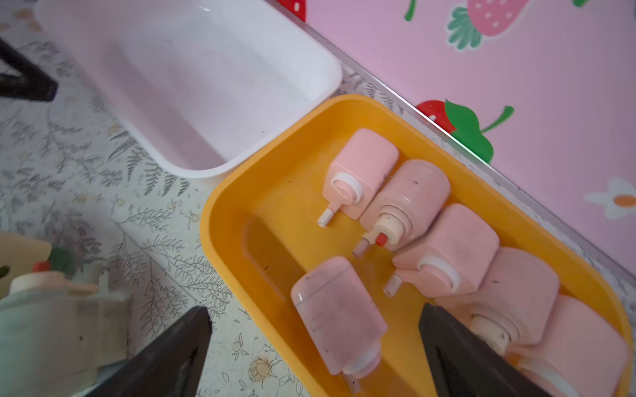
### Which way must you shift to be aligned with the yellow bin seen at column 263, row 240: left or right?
Left

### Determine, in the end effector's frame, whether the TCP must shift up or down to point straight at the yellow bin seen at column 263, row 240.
Down

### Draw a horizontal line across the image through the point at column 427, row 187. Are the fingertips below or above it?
Below

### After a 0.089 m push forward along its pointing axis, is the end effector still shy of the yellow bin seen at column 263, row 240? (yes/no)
Yes

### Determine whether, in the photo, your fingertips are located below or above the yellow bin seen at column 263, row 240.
Below

